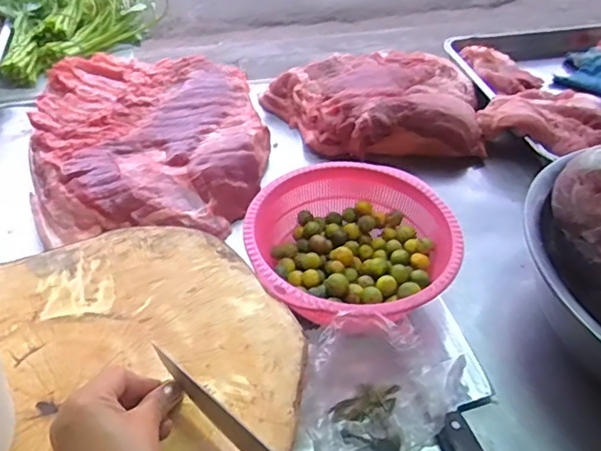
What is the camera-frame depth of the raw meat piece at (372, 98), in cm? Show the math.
Edge pixels: (260, 103), (477, 100)
Physical size across the view ≈ 35.6 cm
Apparent size = √((477 − 260)² + (103 − 100)²) = 217 px
Focal length ≈ 550 px
Distance from the camera = focal length × physical size / apparent size = 550 × 35.6 / 217 = 90.2 cm
